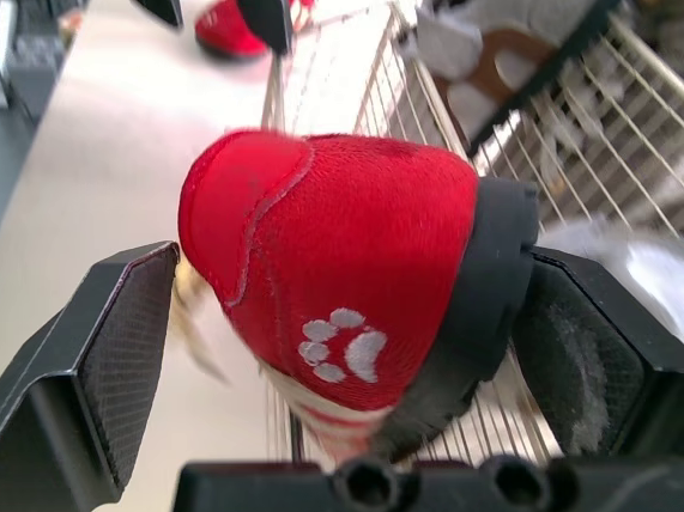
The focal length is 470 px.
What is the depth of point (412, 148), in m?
0.088
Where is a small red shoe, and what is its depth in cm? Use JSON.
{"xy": [368, 266], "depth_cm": 8.2}
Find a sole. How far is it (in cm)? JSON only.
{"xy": [466, 353], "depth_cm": 7.9}
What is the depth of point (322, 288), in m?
0.081
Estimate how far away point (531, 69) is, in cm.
20.2
